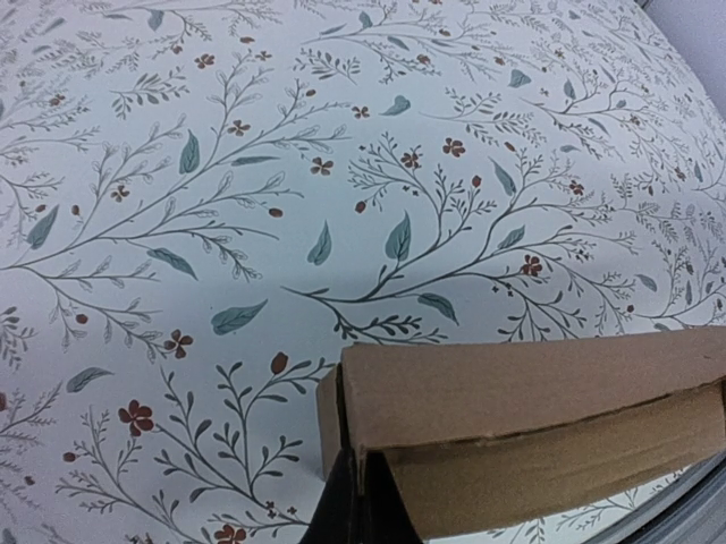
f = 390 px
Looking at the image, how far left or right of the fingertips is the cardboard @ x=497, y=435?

2.8 centimetres right

